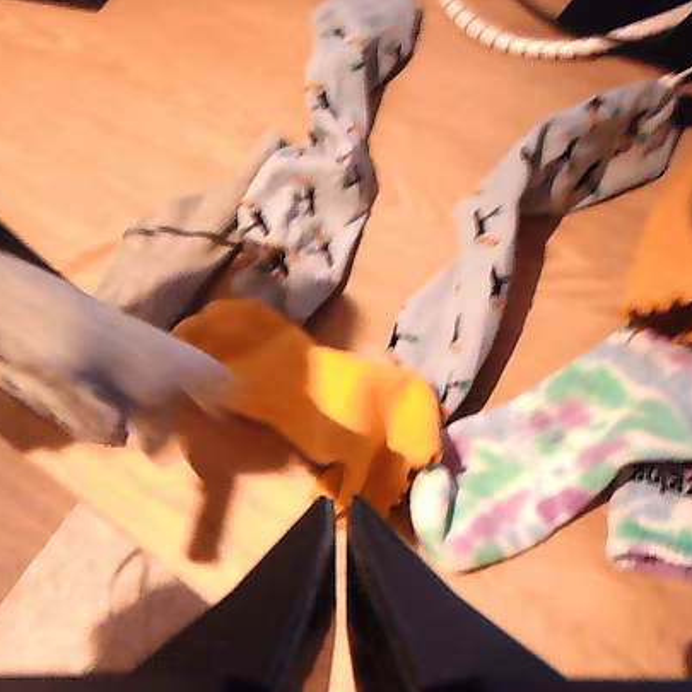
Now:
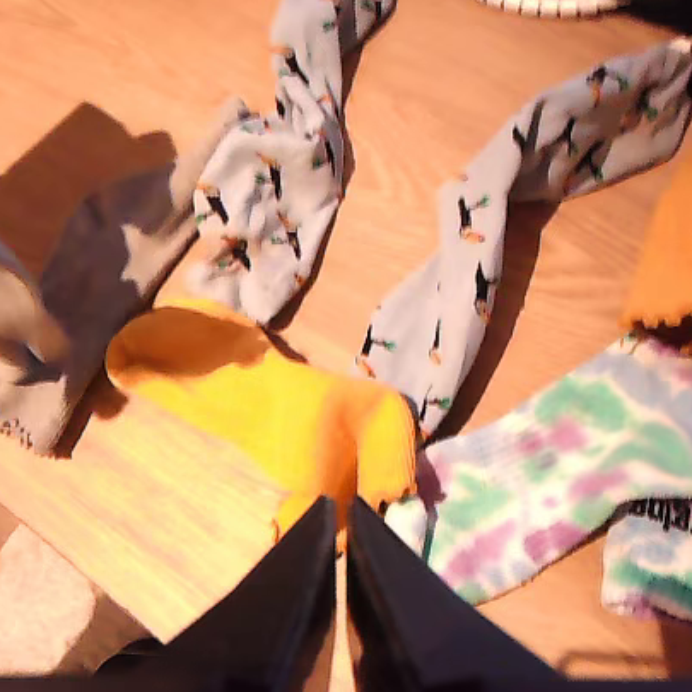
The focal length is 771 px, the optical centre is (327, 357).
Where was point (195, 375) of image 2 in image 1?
[239, 367]
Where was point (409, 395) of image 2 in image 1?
[432, 380]
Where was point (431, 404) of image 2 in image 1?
[452, 387]
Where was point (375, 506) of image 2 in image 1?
[404, 474]
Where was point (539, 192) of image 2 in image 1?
[544, 206]
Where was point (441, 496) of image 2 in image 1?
[462, 469]
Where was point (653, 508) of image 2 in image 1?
[651, 474]
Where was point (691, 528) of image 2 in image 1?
[684, 492]
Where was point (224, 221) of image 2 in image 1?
[265, 233]
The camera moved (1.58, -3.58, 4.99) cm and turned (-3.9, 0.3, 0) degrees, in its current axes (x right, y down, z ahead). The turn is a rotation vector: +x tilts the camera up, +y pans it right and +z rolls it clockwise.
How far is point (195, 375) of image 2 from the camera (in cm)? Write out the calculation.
Match in image 1: (239, 367)
Lens distortion: small
Without the rotation = (239, 367) rotated by (3.9, -0.3, 0) degrees = (235, 314)
Disparity in y = 314 − 375 = -61 px
Pixels from centre = 314 − 357 = -43 px
Depth = (focal length × move down − pixels from centre × move ahead) / disparity = (771 × (-3.58) − (-43) × 4.99) / (-61) = (-2760.18 − (-214.57)) / (-61) = -2545.61 / (-61) = 41.7 cm
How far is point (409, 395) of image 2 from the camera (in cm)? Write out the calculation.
Match in image 1: (432, 380)
Lens distortion: small
Without the rotation = (432, 380) rotated by (3.9, -0.3, 0) degrees = (428, 328)
Disparity in y = 328 − 395 = -67 px
Pixels from centre = 328 − 357 = -29 px
Depth = (focal length × move down − pixels from centre × move ahead) / disparity = (771 × (-3.58) − (-29) × 4.99) / (-67) = (-2760.18 − (-144.71)) / (-67) = -2615.47 / (-67) = 39.0 cm
